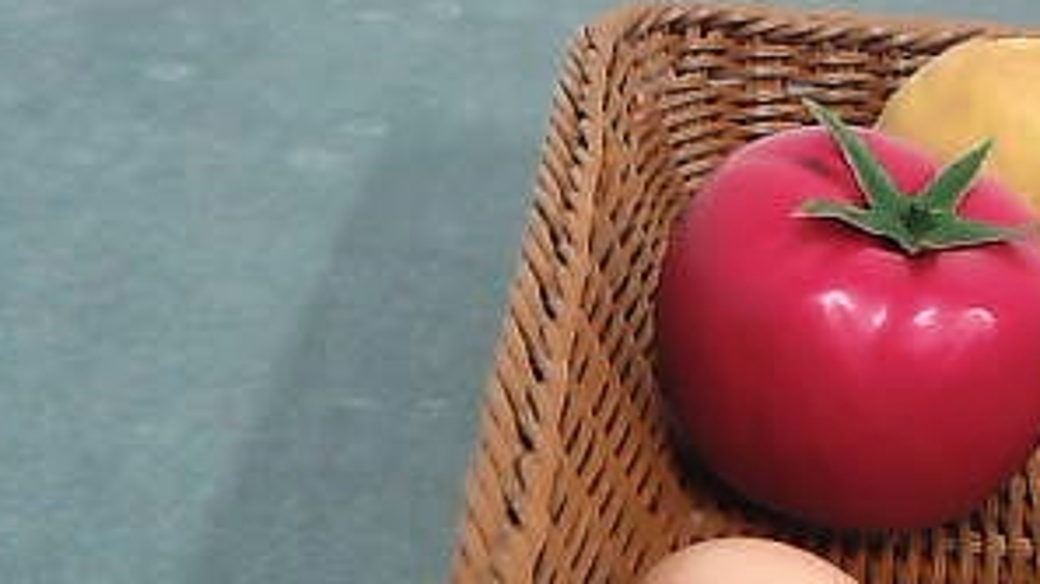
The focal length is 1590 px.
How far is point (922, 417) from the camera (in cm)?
29.1
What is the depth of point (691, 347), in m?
0.31
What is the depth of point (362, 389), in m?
0.38
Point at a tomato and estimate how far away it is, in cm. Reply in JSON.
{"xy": [863, 302], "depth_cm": 28.8}
